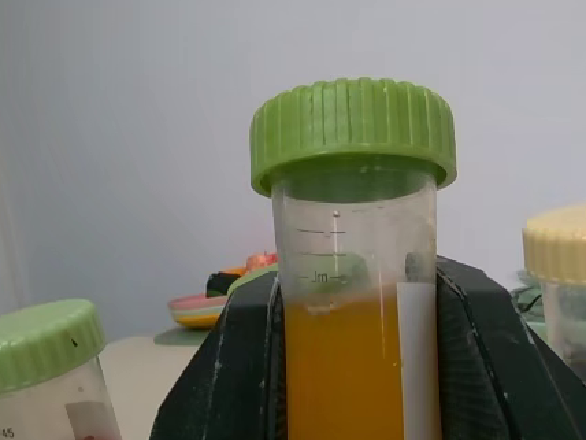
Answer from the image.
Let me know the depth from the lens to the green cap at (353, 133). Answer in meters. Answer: 0.073 m.
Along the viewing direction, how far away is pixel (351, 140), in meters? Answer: 0.072 m.
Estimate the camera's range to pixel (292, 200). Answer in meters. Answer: 0.081 m.
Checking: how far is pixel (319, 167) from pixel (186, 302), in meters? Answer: 0.736 m.
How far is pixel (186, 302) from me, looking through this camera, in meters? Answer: 0.785 m.
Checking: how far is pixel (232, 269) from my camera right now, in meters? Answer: 0.834 m.
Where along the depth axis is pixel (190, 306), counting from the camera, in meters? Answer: 0.733 m.
